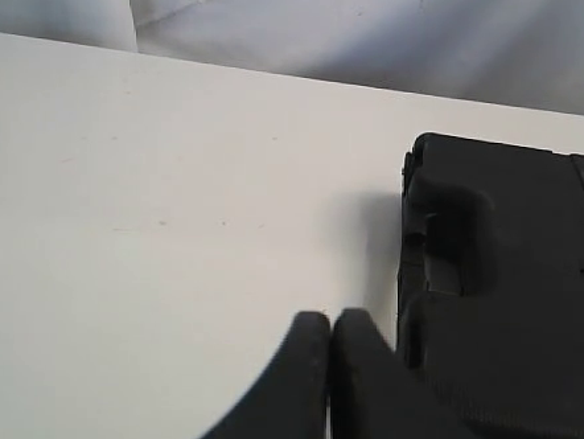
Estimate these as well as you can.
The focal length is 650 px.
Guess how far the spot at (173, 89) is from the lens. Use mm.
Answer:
It's about 645 mm away.
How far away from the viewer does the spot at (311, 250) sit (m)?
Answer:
The depth is 0.443 m.
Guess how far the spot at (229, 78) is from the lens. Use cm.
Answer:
67.5 cm from the camera.
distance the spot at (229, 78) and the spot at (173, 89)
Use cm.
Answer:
Around 6.2 cm.
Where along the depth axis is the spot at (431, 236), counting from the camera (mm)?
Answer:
413 mm.
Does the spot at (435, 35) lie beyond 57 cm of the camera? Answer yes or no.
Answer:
yes
